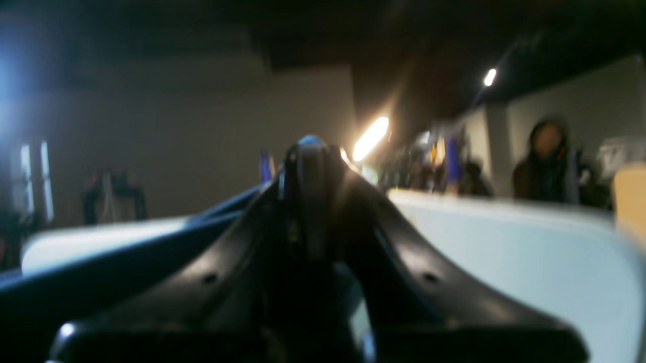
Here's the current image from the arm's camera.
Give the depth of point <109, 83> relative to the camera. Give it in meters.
Estimated at 3.228 m.
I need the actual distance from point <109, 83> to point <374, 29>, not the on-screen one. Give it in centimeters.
approx 321.7 cm
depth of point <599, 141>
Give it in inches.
I'd say 152.1 in.
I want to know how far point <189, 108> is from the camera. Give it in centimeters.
Approximately 337.7 cm.
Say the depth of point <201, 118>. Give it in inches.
Point <201, 118> sits about 133.7 in away.
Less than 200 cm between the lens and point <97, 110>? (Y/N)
N.
